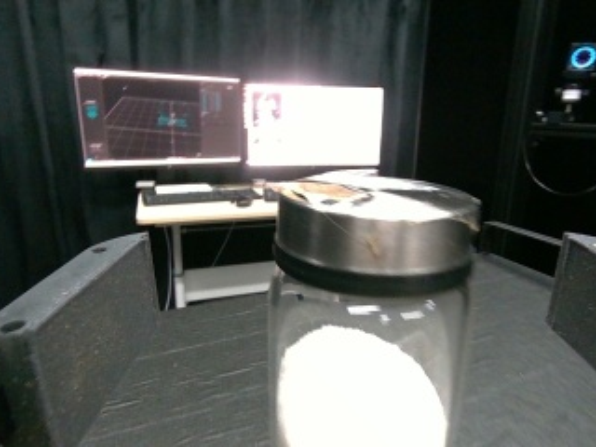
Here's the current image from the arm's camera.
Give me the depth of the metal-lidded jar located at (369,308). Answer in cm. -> 10.1 cm.
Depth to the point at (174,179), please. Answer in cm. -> 184.4 cm.
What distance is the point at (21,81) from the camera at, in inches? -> 71.3 in.
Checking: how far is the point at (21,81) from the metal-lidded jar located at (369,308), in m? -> 2.207 m.
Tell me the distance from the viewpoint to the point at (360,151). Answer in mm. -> 1845 mm.
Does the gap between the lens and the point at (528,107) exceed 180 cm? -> No.
